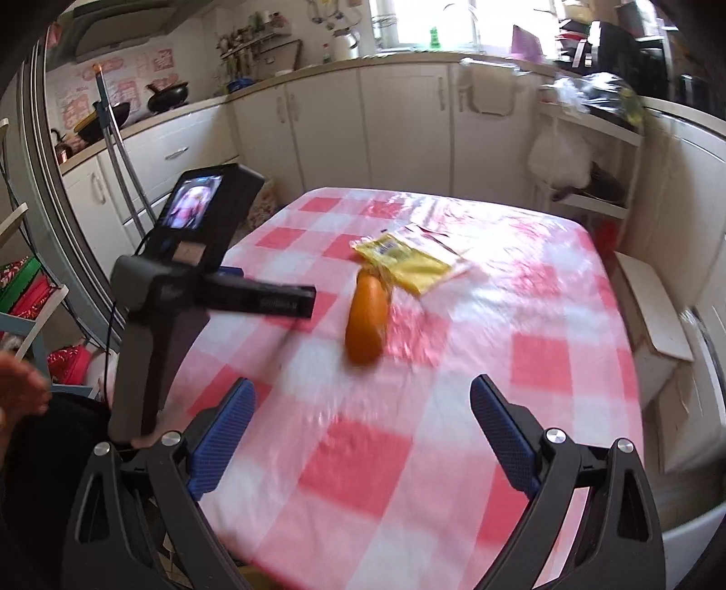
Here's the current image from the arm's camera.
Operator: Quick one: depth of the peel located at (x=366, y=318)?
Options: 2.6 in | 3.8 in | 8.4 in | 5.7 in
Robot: 8.4 in
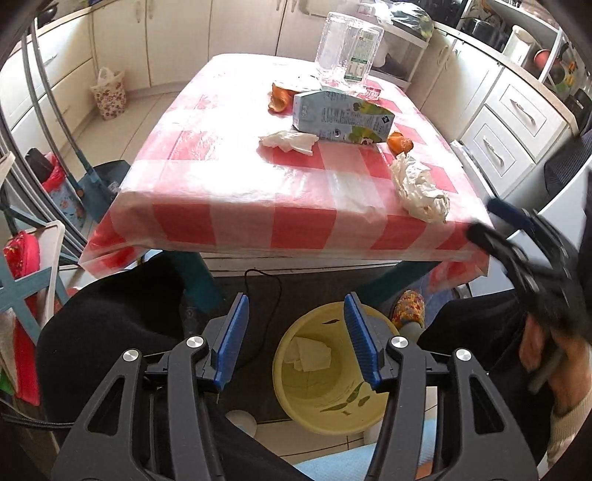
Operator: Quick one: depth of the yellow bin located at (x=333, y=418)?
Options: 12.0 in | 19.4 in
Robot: 12.0 in
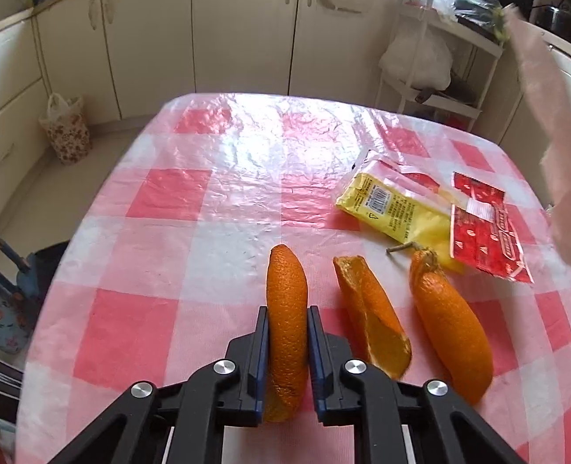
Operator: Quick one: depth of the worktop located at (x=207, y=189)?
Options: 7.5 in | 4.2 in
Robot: 7.5 in
